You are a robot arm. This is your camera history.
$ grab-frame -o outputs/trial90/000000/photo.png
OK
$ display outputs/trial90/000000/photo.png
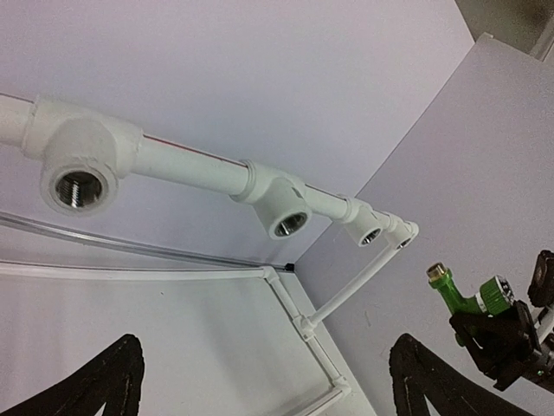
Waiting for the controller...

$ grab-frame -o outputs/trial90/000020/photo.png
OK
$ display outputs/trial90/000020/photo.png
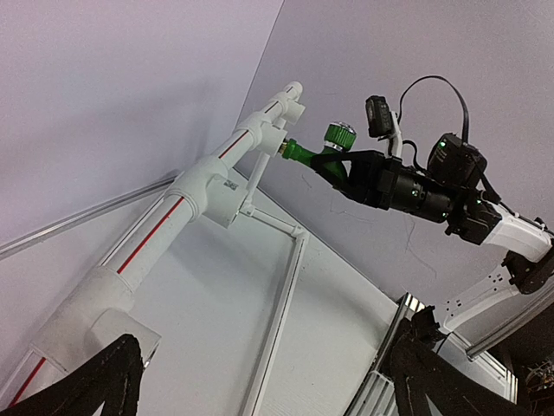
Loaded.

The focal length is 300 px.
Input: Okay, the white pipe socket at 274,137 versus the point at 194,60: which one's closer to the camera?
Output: the white pipe socket at 274,137
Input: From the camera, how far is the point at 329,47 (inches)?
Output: 26.7 inches
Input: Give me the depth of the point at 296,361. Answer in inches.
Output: 21.7 inches
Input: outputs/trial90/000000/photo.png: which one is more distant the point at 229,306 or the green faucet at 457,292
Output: the point at 229,306
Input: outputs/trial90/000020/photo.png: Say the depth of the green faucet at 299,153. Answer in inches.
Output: 14.1 inches
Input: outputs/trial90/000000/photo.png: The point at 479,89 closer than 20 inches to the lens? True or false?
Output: false
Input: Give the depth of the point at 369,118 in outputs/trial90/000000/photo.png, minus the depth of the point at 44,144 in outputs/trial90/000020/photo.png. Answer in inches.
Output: 8.8 inches
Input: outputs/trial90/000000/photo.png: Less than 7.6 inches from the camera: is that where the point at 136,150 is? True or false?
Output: true
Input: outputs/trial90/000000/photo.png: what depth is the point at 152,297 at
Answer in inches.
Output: 21.0 inches
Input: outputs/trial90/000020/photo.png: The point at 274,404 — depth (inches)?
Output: 18.3 inches
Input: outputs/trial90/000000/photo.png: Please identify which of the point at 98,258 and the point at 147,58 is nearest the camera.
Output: the point at 147,58
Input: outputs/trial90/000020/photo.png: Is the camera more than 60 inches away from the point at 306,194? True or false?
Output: false
